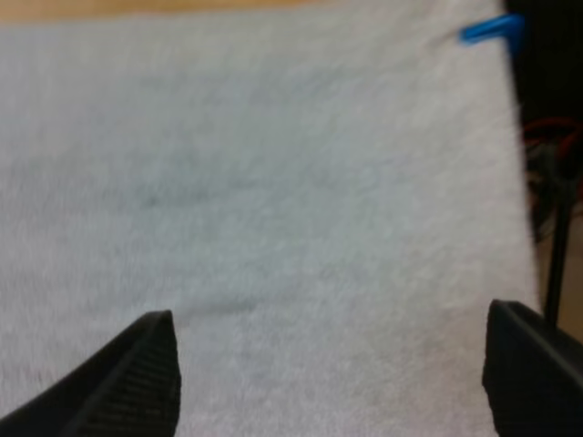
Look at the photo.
Q: From where the camera is, is pixel 138,271 the more distant one compared to pixel 517,376? True or false?
A: true
Q: Find the difference in distance from the camera, pixel 374,107 versus pixel 302,400.
A: ~93 mm
Q: Which of pixel 60,334 and pixel 261,20 is the camera farther from?
A: pixel 261,20
